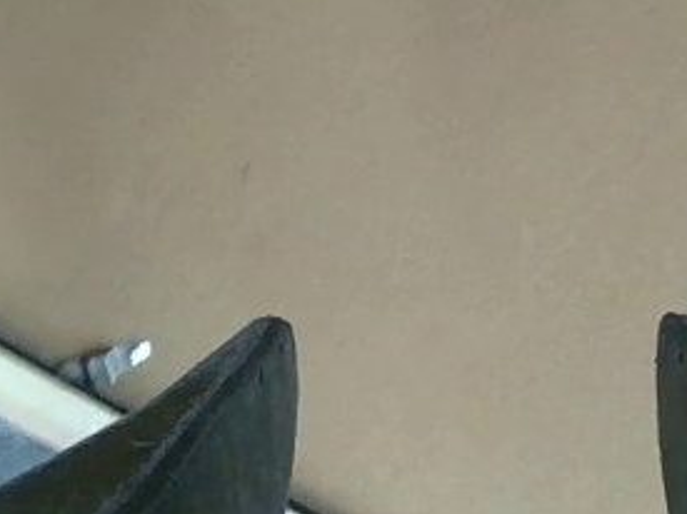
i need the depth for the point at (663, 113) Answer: 29.5 cm
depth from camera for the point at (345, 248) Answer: 28.6 cm
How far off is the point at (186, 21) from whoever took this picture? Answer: 24.8 cm
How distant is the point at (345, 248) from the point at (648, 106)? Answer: 9.3 cm
